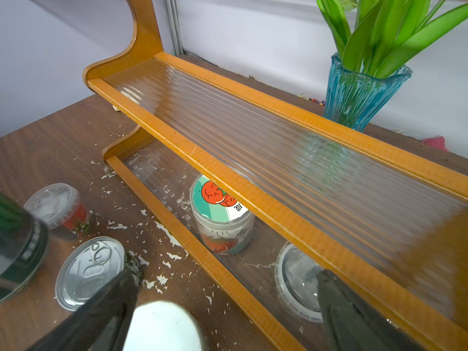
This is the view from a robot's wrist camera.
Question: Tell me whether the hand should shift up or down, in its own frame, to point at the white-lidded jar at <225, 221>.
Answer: Down.

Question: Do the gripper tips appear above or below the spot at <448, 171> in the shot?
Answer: Below.

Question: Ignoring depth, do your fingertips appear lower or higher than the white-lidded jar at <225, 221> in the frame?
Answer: Lower.

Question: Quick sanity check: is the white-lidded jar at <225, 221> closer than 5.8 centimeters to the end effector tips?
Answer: No.

